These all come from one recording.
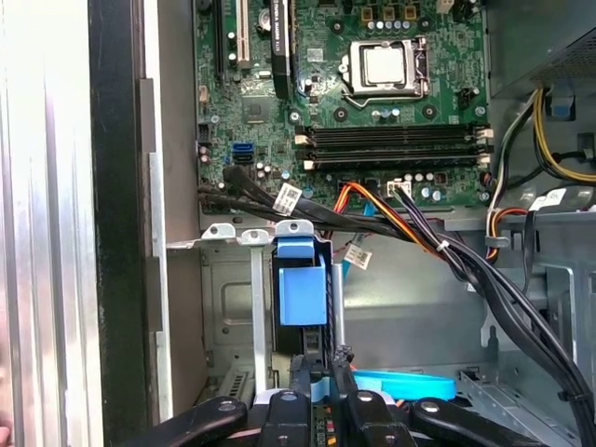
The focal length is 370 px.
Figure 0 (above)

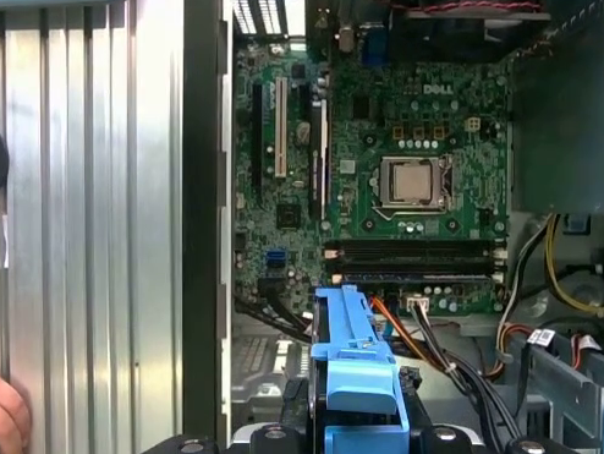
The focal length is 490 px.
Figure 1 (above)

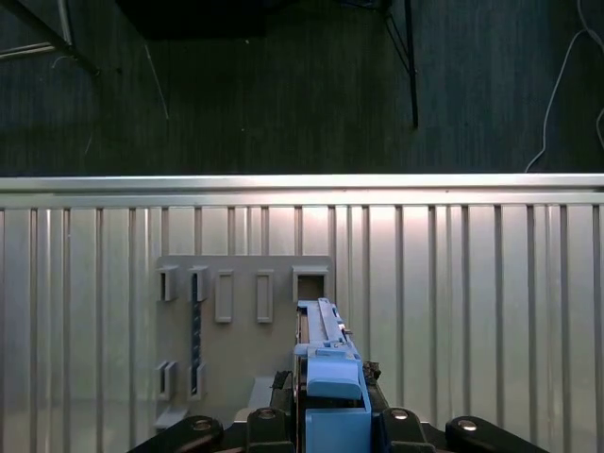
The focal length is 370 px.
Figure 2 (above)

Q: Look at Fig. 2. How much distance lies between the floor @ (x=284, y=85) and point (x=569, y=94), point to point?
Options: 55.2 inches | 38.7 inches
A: 38.7 inches
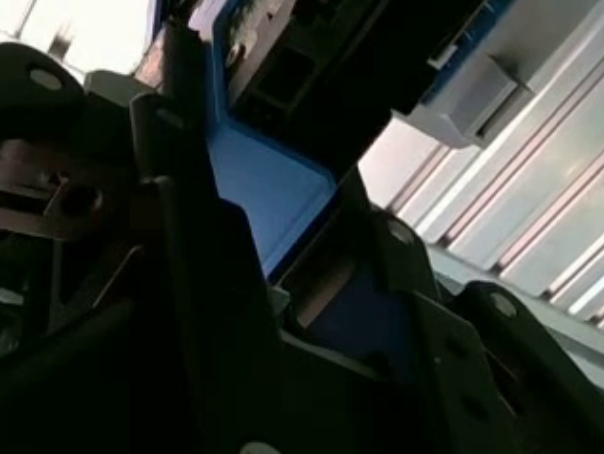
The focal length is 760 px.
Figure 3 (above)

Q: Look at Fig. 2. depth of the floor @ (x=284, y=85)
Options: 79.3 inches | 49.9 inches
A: 49.9 inches
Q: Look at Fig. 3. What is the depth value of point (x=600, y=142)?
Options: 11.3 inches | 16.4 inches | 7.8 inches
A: 16.4 inches
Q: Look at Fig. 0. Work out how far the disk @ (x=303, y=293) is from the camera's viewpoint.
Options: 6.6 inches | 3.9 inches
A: 6.6 inches
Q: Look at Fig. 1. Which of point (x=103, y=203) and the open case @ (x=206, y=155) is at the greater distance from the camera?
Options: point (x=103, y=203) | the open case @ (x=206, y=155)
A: point (x=103, y=203)
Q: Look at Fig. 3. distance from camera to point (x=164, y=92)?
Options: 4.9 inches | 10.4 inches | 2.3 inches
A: 4.9 inches
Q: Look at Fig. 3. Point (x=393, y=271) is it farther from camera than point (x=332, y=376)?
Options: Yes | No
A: Yes
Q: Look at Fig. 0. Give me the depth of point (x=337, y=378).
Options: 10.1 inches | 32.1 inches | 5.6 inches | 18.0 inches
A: 5.6 inches
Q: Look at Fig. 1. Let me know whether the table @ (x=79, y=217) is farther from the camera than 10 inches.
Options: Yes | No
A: Yes
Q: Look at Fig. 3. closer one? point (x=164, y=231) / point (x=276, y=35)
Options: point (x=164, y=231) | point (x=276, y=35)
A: point (x=164, y=231)
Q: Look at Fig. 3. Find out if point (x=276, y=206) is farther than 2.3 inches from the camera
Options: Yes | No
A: Yes
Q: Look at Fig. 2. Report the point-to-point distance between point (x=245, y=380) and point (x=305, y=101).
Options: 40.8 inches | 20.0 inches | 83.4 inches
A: 40.8 inches
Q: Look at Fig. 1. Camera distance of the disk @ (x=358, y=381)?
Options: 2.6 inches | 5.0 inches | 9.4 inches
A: 5.0 inches
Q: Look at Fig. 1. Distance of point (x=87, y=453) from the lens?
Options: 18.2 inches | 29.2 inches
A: 18.2 inches
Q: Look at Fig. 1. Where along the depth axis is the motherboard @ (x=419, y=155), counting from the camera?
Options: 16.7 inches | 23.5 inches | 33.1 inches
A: 16.7 inches
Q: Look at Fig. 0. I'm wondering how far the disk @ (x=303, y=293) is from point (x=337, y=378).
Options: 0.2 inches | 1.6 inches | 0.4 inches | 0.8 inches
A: 1.6 inches
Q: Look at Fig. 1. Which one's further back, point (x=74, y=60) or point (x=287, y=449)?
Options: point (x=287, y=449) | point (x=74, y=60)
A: point (x=74, y=60)
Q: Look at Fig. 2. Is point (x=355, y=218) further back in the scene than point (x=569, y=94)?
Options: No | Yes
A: No
